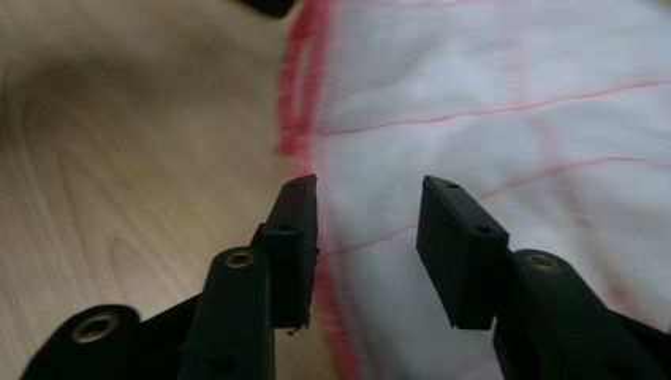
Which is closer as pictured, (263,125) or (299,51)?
(263,125)

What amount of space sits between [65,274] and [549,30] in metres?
0.25

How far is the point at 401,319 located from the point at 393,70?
0.12 meters

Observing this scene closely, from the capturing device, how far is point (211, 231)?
125 mm

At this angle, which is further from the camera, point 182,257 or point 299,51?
point 299,51

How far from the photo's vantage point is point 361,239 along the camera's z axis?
0.409 feet

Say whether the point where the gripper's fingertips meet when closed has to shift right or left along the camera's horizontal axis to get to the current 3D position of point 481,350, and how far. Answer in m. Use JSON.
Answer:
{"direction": "right", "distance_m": 0.037}

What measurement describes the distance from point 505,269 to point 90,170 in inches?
5.93

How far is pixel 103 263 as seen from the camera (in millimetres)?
118

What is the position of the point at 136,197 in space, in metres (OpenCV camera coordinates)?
(-0.076, 0.002, 0.131)

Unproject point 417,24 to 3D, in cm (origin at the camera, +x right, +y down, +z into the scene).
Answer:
(4.5, -9.0, 18.4)

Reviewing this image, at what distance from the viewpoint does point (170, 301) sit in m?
0.11

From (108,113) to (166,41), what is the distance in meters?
0.05

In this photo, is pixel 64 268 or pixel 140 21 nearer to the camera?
pixel 64 268

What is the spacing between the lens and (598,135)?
0.15 metres

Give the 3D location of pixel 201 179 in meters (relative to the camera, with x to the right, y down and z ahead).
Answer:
(-0.052, -0.004, 0.136)

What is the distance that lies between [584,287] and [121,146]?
0.16 m

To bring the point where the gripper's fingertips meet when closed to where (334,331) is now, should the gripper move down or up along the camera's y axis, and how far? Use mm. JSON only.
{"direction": "down", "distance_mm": 37}

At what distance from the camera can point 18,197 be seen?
0.427ft

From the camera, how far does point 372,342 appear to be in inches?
4.25

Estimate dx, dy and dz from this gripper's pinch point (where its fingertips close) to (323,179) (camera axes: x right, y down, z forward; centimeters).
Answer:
(-1.3, -1.3, 2.5)

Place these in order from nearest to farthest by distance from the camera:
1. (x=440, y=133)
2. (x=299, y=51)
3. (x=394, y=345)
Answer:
(x=394, y=345) → (x=440, y=133) → (x=299, y=51)

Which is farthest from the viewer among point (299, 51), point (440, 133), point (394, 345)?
point (299, 51)

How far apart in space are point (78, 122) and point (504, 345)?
0.581 feet

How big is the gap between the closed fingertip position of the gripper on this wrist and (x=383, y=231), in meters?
0.02

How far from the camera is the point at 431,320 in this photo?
0.11 meters

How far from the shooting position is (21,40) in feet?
0.57
